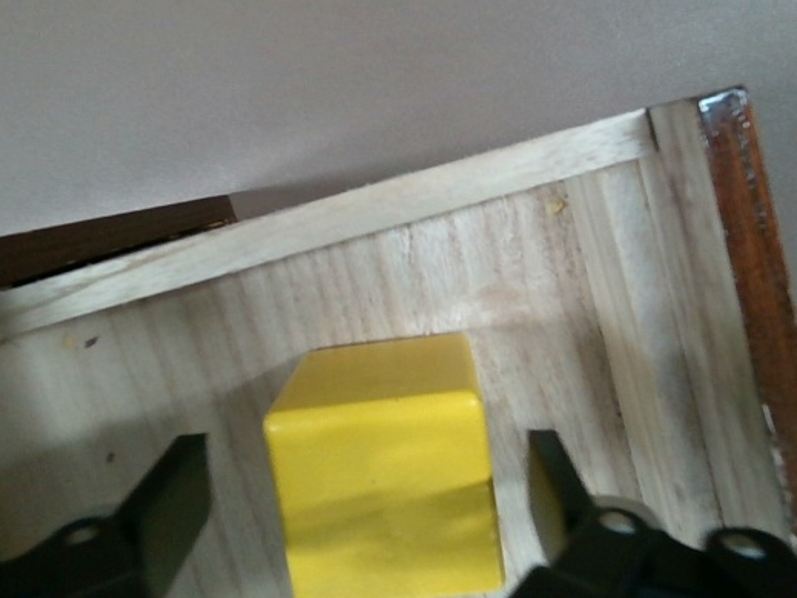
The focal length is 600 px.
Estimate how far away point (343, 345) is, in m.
0.175
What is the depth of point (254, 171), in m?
0.291
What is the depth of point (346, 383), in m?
0.145
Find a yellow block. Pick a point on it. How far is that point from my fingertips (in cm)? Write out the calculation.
Where the fingertips would meet: pixel (368, 448), depth ≈ 16.4 cm
Yellow block: pixel (378, 443), depth ≈ 13.2 cm
Ahead = object depth − fingertip depth = 13.2 − 16.4 = -3.2 cm
Right of the fingertips ≈ 0.4 cm
Down from the fingertips ≈ -1.3 cm
Distance = √(ahead² + right² + down²) = √((-3.2)² + 0.4² + (-1.3)²) = 3.5 cm
